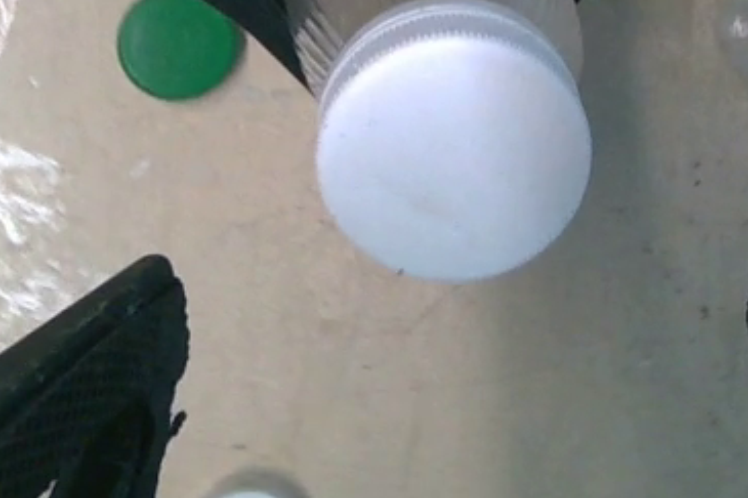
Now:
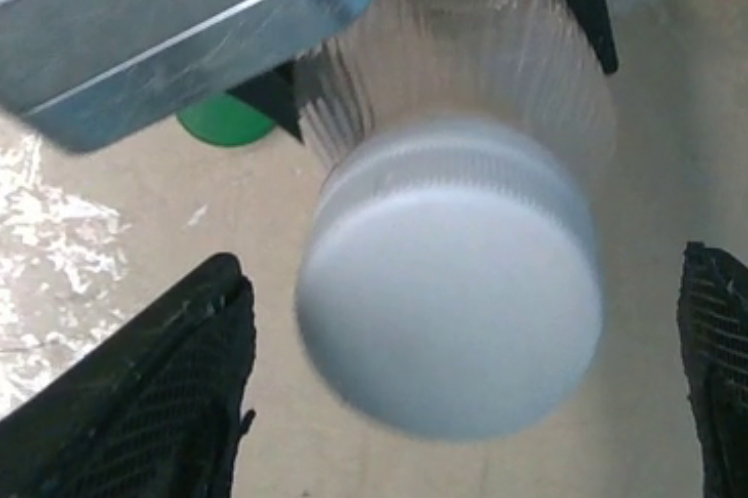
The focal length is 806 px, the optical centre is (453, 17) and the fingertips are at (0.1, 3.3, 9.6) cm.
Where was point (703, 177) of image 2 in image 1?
[628, 145]
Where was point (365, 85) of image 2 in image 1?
[348, 0]
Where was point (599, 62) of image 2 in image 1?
out of view
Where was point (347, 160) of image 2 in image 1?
[353, 38]
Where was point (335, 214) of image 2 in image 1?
[353, 68]
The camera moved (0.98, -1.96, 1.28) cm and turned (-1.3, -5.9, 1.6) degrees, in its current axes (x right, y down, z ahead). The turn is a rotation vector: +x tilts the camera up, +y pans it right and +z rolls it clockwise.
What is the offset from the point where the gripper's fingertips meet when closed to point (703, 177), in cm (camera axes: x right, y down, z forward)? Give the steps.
In image 1: (628, 145)
Lens distortion: small
Without the rotation = (628, 145) rotated by (1.3, 5.9, -1.6) degrees = (720, 123)
Parallax in y = 123 − 177 = -54 px
Pixels from centre = 123 − 17 = 106 px
Depth = (focal length × move down − pixels from centre × move ahead) ÷ parallax = (806 × (-1.96) − 106 × 1.28) ÷ (-54) = (-1579.76 − 135.68) ÷ (-54) = -1715.44 ÷ (-54) = 31.8 cm
Right of the camera = (x − centre x) × depth ÷ focal length = (703 − 453) × 31.8 ÷ 806 = 9.9 cm
Down from the camera = (y − centre y) × depth ÷ focal length = (177 − 17) × 31.8 ÷ 806 = 6.3 cm
Offset = (right, down, depth) − fingertips = (9.9, 6.3, 31.8) − (0.1, 3.3, 9.6) = (9.8, 3.0, 22.2) cm
Between the fingers? no
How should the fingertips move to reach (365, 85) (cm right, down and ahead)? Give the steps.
In image 1: (348, 0)
Lens distortion: small
Without the rotation = (348, 0) rotated by (1.3, 5.9, -1.6) degrees = (431, -16)
Parallax in y = -16 − 85 = -101 px
Pixels from centre = -16 − 17 = -33 px
Depth = (focal length × move down − pixels from centre × move ahead) ÷ parallax = (806 × (-1.96) − (-33) × 1.28) ÷ (-101) = (-1579.76 − (-42.24)) ÷ (-101) = -1537.52 ÷ (-101) = 15.2 cm
Right of the camera = (x − centre x) × depth ÷ focal length = (365 − 453) × 15.2 ÷ 806 = -1.7 cm
Down from the camera = (y − centre y) × depth ÷ focal length = (85 − 17) × 15.2 ÷ 806 = 1.3 cm
Offset = (right, down, depth) − fingertips = (-1.7, 1.3, 15.2) − (0.1, 3.3, 9.6) = (-1.8, -2.0, 5.6) cm
Between the fingers? no
